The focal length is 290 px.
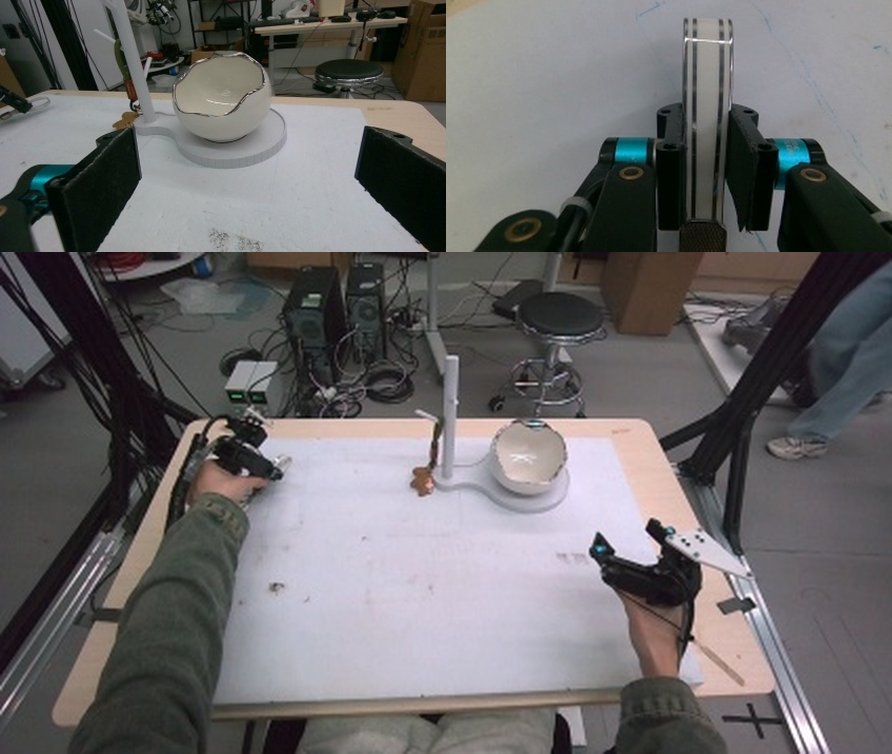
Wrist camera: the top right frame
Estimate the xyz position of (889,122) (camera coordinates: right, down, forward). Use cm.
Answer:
(9.5, -0.2, 11.9)

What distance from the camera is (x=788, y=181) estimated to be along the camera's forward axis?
7.1 cm

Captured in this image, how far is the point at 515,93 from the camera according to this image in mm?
137

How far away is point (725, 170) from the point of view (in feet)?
0.292

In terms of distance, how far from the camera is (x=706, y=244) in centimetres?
8.4

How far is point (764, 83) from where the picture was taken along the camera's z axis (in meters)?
0.126

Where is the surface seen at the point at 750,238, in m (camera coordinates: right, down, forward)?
(0.031, 0.042, 0.109)

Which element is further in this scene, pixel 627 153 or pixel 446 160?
pixel 446 160

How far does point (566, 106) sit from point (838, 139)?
0.121 m

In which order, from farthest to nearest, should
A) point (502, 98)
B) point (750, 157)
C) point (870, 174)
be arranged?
point (502, 98) → point (870, 174) → point (750, 157)

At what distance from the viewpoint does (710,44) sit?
0.281 ft

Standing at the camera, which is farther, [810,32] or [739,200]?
[810,32]

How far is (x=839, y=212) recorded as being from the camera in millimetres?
56

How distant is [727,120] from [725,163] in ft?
0.043

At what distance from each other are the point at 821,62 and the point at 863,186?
56 mm

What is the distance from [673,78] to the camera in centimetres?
13.1

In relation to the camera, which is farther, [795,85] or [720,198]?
[795,85]

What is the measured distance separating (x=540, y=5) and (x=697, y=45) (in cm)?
9.9

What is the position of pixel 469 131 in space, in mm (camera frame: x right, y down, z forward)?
(-94, 2, 136)

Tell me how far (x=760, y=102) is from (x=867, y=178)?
0.176 ft

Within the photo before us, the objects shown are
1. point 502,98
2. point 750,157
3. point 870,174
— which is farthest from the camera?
point 502,98

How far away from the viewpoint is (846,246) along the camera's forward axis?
0.048 meters

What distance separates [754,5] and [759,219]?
0.100 meters
